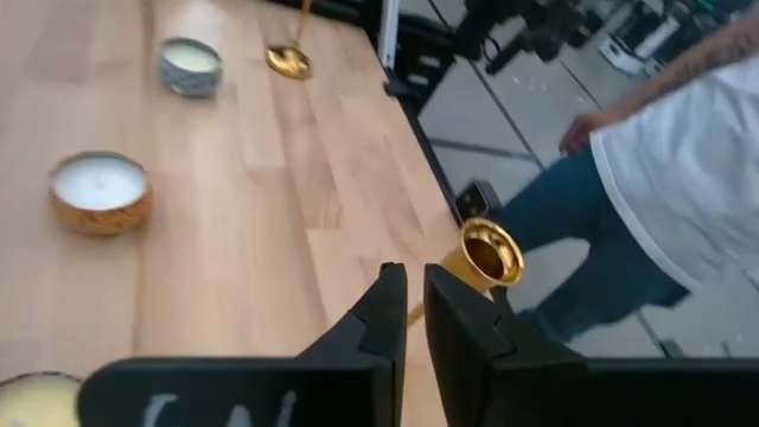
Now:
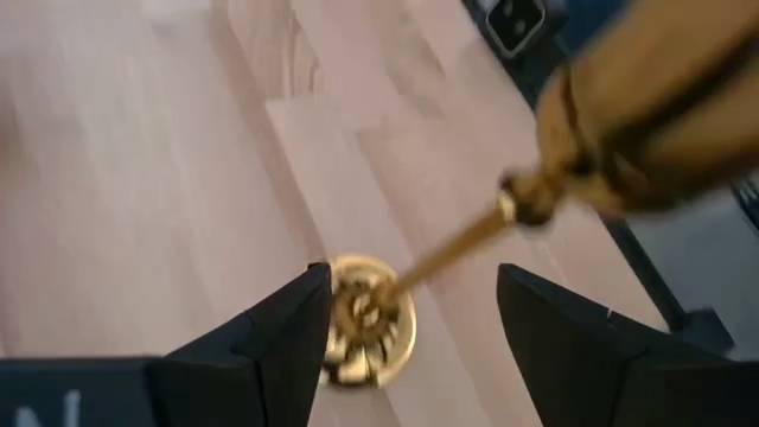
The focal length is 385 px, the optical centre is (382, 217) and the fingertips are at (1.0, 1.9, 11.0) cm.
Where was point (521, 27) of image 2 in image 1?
[473, 210]
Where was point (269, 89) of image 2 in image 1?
[311, 222]
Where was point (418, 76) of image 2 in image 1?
[404, 231]
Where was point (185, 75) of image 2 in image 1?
[263, 206]
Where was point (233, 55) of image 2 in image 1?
[292, 198]
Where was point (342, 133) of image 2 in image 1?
[350, 257]
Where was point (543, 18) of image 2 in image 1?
[487, 209]
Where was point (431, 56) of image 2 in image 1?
[415, 220]
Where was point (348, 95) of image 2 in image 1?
[358, 234]
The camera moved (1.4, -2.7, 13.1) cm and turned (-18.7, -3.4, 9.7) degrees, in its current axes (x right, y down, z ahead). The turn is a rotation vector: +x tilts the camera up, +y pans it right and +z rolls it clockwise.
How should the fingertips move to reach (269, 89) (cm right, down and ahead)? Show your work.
In image 1: (311, 222)
Lens distortion: small
Without the rotation = (311, 222) rotated by (18.7, 3.4, -9.7) degrees = (323, 104)
Shift in x = 323 - 269 = 54 px
Pixels from centre = 323 - 382 = -59 px
Depth = (focal length * move right - pixels from centre * move ahead) / shift = (385 * 1.4 - (-59) * 13.1) / 54 = (539 - (-772.9)) / 54 = 1311.9 / 54 = 24.3 cm
Right of the camera = (x - centre x) * depth / focal length = (269 - 382) * 24.3 / 385 = -7.1 cm
Down from the camera = (y - centre y) * depth / focal length = (89 - 217) * 24.3 / 385 = -8.1 cm
From the fingertips = (right, down, depth) - fingertips = (-7.1, -8.1, 24.3) - (1.0, 1.9, 11.0) = (-8.1, -10.0, 13.3) cm
Would closing now pinch that exact spot? no
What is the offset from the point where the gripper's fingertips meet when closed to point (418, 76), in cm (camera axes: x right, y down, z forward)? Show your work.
In image 1: (404, 231)
Lens distortion: small, but the point shifts too little to triangulate reliably
Estimated depth ≈ 28.4 cm
Right of the camera = (x - centre x) * depth / focal length = (418 - 382) * 28.4 / 385 = 2.7 cm
Down from the camera = (y - centre y) * depth / focal length = (76 - 217) * 28.4 / 385 = -10.4 cm
From the fingertips = (right, down, depth) - fingertips = (2.7, -10.4, 28.4) - (1.0, 1.9, 11.0) = (1.7, -12.3, 17.4) cm
Would closing now pinch that exact spot? no
